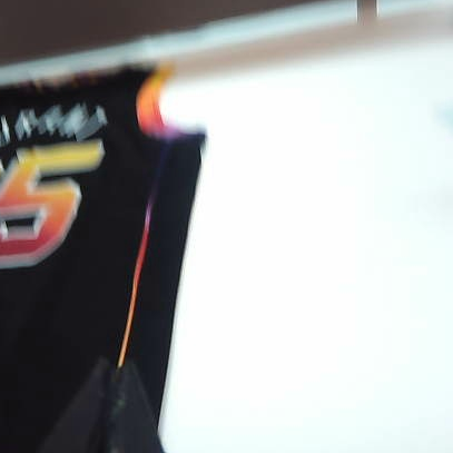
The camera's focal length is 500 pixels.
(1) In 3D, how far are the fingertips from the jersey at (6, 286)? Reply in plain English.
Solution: Close to 31.4 cm.
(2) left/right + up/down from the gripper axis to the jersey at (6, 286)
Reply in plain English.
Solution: Shift 11.8 cm to the left and 18.6 cm down.
